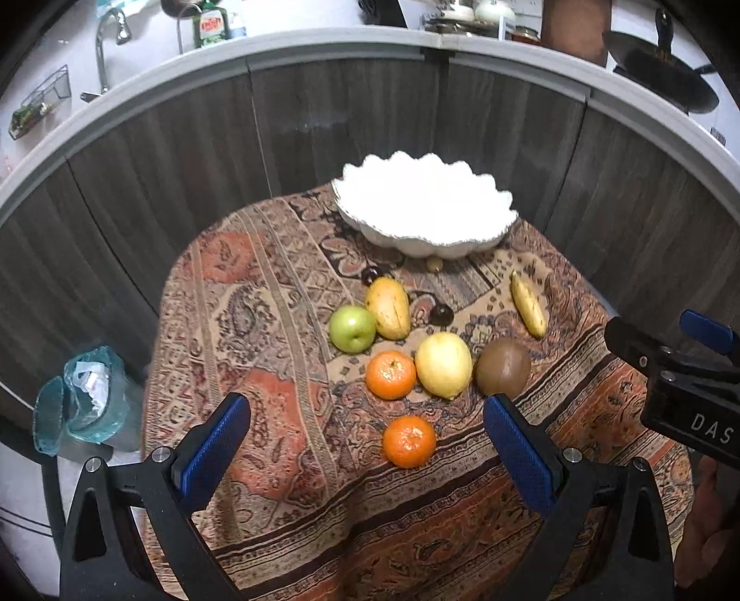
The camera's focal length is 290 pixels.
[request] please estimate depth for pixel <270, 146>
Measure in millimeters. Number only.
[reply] 488
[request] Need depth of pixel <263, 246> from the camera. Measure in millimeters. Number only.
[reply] 412
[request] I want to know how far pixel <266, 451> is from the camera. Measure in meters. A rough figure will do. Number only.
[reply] 0.23
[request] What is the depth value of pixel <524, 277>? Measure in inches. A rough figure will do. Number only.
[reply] 14
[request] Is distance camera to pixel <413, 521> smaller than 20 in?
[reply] Yes.
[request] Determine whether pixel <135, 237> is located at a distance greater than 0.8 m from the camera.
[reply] No.
